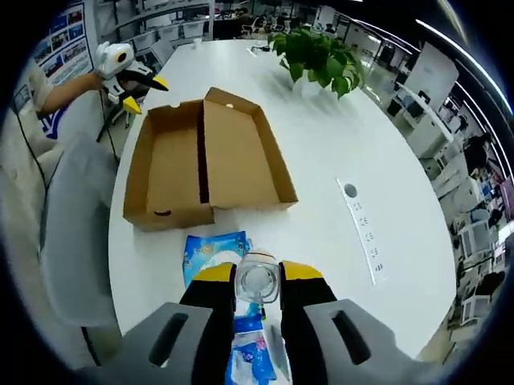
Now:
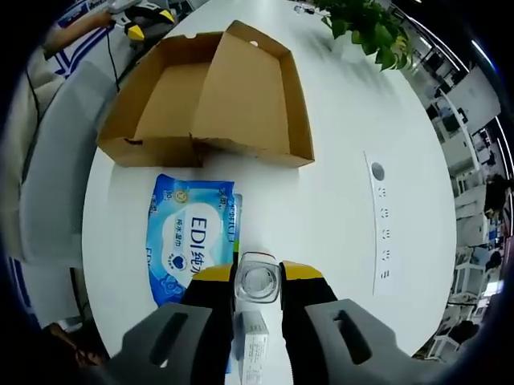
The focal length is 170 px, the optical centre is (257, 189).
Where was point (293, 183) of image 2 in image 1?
[286, 221]
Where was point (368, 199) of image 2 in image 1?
[347, 215]
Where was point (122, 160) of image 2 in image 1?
[145, 226]
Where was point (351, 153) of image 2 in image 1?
[325, 183]
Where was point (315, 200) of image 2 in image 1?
[305, 228]
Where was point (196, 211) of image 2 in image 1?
[222, 257]
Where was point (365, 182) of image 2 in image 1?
[341, 202]
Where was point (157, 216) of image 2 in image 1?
[190, 267]
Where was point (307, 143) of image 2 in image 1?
[290, 188]
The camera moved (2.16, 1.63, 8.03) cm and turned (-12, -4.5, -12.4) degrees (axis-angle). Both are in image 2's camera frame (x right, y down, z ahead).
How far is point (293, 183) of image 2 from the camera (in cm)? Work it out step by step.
Same point in image 1: (286, 221)
Lens distortion: small
With the camera's turn undone = (286, 221) rotated by (12, 4.5, 12.4) degrees = (295, 192)
Parallax in y = 192 - 183 = 9 px, too small to triangulate
Depth by eye ≈ 25.7 cm
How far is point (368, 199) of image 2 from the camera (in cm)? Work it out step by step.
Same point in image 1: (347, 215)
Lens distortion: too large to triangulate
Depth by eye ≈ 26.7 cm
